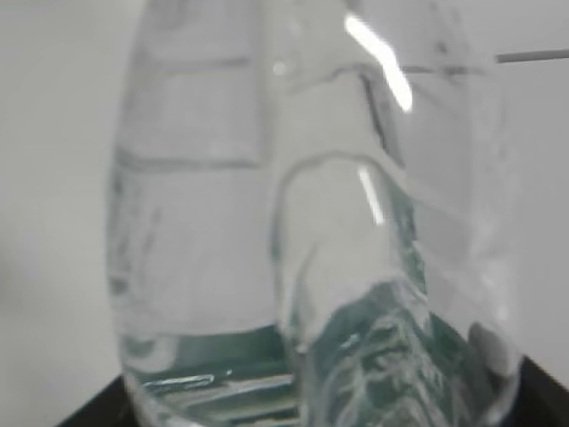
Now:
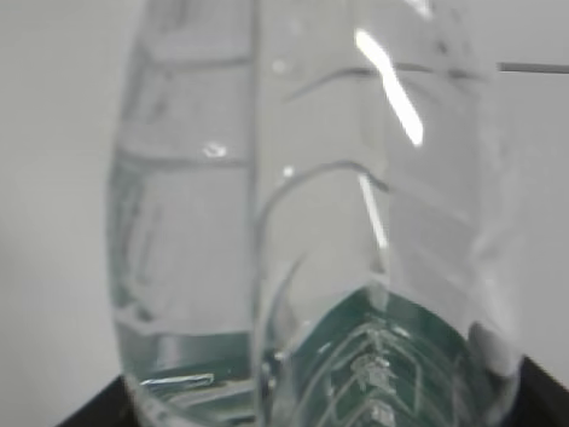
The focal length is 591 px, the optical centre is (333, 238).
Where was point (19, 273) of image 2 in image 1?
[52, 307]
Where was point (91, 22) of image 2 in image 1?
[99, 60]
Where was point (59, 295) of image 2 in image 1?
[93, 324]
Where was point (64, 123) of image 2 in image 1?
[83, 159]
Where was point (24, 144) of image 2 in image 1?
[46, 183]
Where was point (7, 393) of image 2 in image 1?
[50, 423]
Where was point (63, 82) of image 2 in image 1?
[78, 120]
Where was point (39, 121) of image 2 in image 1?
[58, 159]
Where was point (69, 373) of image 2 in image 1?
hidden
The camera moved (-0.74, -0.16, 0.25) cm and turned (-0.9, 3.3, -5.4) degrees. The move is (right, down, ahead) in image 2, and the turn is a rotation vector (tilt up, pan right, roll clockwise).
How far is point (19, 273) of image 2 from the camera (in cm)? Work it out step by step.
Match in image 1: (52, 307)
Lens distortion: small
Corrected for the turn = (52, 307) rotated by (0.9, -3.3, 5.4) degrees = (4, 270)
Parallax in x = 4 - 19 = -15 px
Pixels from centre = 4 - 333 = -329 px
Depth = (focal length * move right - pixels from centre * move ahead) / parallax = (591 * (-0.74) - (-329) * 0.25) / (-15) = (-437.34 - (-82.25)) / (-15) = -355.09 / (-15) = 23.7 cm
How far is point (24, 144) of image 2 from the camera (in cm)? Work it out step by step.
Match in image 1: (46, 183)
Lens distortion: small
Corrected for the turn = (46, 183) rotated by (0.9, -3.3, 5.4) degrees = (9, 143)
Parallax in x = 9 - 24 = -15 px
Pixels from centre = 9 - 333 = -324 px
Depth = (focal length * move right - pixels from centre * move ahead) / parallax = (591 * (-0.74) - (-324) * 0.25) / (-15) = (-437.34 - (-81)) / (-15) = -356.34 / (-15) = 23.8 cm
